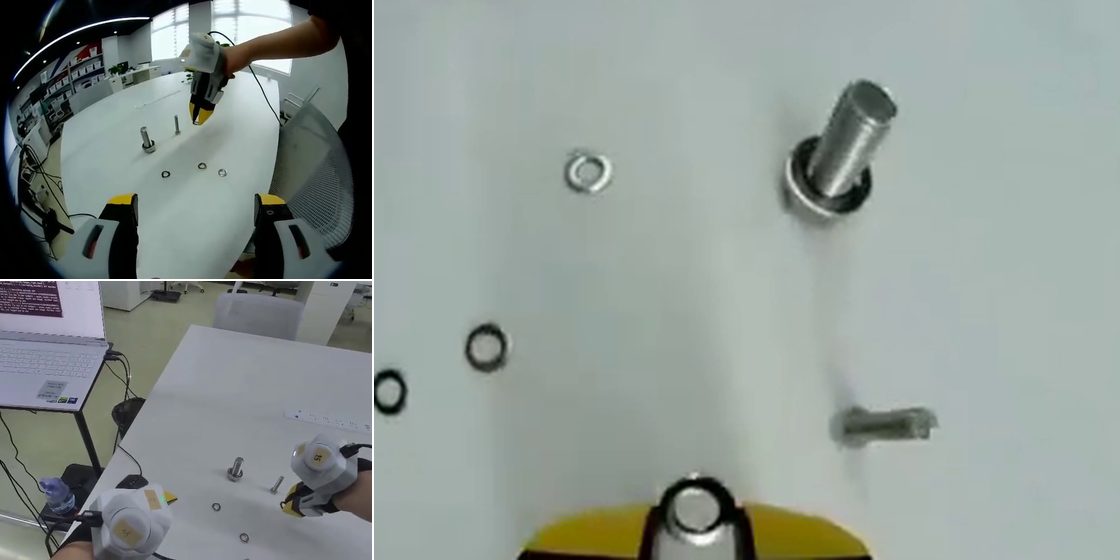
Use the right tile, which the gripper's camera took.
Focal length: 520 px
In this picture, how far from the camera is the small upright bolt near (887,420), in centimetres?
14.8 centimetres
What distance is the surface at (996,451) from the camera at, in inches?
7.5 inches
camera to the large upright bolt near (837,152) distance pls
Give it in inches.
6.6 inches
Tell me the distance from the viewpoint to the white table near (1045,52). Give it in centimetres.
27.2 centimetres
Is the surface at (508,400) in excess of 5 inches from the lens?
Yes
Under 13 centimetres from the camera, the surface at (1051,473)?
No
